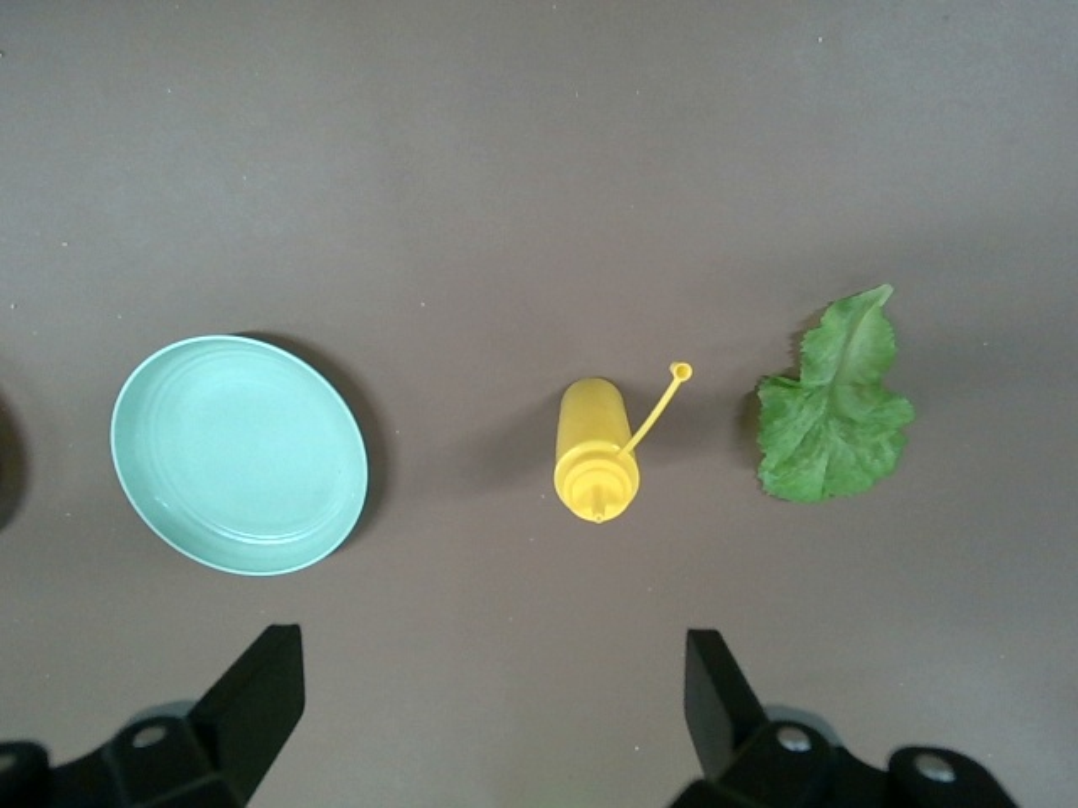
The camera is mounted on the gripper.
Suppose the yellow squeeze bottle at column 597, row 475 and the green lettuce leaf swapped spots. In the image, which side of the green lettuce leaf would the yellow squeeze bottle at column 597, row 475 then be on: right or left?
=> Right.
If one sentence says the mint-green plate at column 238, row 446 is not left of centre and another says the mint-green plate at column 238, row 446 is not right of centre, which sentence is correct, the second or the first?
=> The second.
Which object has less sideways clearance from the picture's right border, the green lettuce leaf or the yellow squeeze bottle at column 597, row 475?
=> The green lettuce leaf.
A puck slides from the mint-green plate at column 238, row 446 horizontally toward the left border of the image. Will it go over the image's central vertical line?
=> No.
